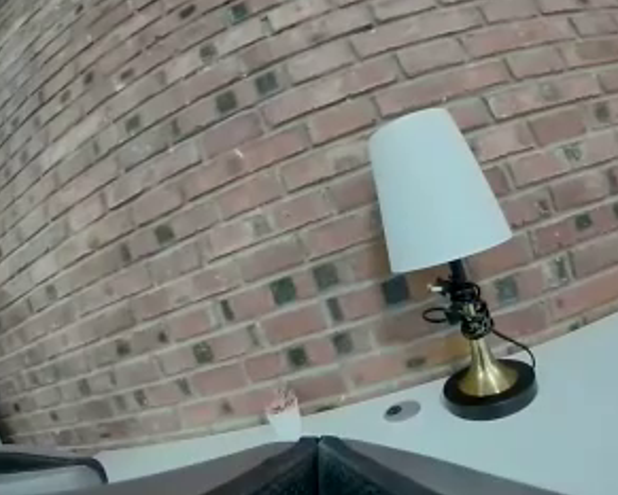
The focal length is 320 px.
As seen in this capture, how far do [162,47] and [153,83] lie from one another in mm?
81

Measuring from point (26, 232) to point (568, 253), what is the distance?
1.16m

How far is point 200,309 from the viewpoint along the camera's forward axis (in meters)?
0.57

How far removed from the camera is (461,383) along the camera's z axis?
1.303 feet

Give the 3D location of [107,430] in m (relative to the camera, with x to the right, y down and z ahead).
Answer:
(-0.490, 0.427, 0.623)

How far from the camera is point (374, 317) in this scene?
0.51 meters

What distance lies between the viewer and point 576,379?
1.083 feet

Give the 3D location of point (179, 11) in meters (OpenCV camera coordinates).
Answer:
(-0.268, -0.495, 0.573)

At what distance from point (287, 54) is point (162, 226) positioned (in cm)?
38.8

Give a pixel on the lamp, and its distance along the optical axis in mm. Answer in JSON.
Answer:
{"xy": [451, 255], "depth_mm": 329}

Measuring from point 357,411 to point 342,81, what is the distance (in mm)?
557

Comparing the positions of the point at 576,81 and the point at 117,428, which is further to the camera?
the point at 117,428

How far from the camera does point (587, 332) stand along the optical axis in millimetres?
423

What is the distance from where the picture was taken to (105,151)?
60.3 cm

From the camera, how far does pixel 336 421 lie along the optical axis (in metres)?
0.48

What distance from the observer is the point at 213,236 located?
0.56 meters

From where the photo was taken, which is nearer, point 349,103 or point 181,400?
point 349,103
